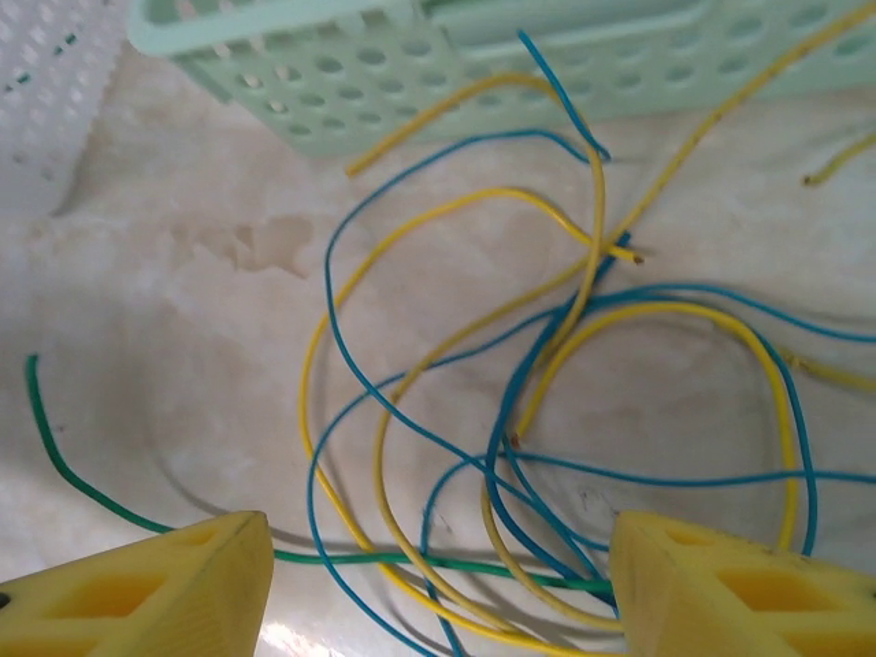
(1) Which way and how far, on each of its three axes, should the hand travel to reach the pale mint perforated plastic basket @ column 333, row 71?
[A] 0.032 m left, 0.073 m up and 0.114 m forward
[B] 0.032 m left, 0.073 m down and 0.114 m forward
[C] 0.032 m right, 0.073 m down and 0.114 m forward
[D] 0.032 m right, 0.073 m up and 0.114 m forward
Solution: [A]
(2) What is the separation between the fingertips and the white basket @ column 59, row 44?
[A] 0.644 m
[B] 1.158 m
[C] 0.358 m
[D] 2.083 m
Solution: [C]
